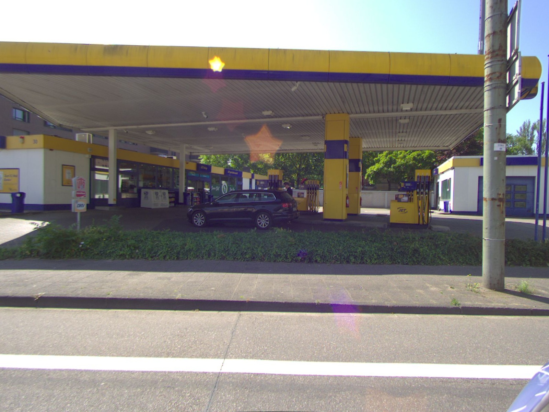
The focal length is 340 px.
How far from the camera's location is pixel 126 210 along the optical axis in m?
19.2

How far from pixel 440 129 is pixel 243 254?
15.0 meters

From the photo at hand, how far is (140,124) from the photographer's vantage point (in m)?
18.2

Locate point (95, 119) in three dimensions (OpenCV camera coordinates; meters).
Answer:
(-9.09, -4.21, 17.29)

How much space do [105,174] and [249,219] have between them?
1142 cm

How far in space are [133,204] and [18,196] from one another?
702 cm

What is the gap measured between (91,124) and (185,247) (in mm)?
14296

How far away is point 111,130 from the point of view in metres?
19.1

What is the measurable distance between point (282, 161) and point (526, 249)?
49.0 meters

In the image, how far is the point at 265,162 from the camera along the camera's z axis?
45.8m

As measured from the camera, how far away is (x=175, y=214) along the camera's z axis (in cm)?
1975

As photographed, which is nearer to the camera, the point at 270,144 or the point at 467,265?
the point at 467,265

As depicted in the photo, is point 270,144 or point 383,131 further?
point 270,144

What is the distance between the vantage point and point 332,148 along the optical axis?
48.1ft

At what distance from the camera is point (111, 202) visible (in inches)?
755

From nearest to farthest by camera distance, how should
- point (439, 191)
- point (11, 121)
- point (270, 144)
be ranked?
point (270, 144) → point (439, 191) → point (11, 121)

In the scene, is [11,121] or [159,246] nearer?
[159,246]

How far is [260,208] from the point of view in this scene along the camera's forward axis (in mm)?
12817

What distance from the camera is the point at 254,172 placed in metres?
48.9

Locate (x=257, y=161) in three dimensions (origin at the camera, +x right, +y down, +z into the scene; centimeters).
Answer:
(-233, -582, 4581)

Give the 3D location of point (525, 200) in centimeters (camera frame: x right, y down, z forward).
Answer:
(2136, -42, 2890)

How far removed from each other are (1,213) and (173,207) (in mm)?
9872

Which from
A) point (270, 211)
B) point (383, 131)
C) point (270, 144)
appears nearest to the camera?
point (270, 211)
